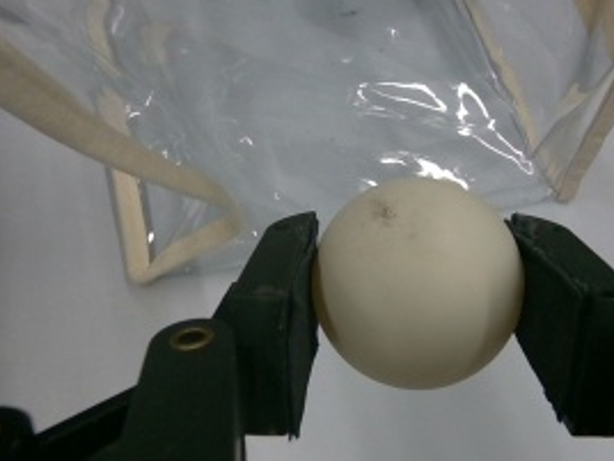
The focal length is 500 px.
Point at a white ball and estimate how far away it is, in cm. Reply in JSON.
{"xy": [418, 264], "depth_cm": 6.8}
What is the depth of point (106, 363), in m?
0.218
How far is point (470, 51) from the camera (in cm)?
34.2
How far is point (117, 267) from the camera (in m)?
0.237
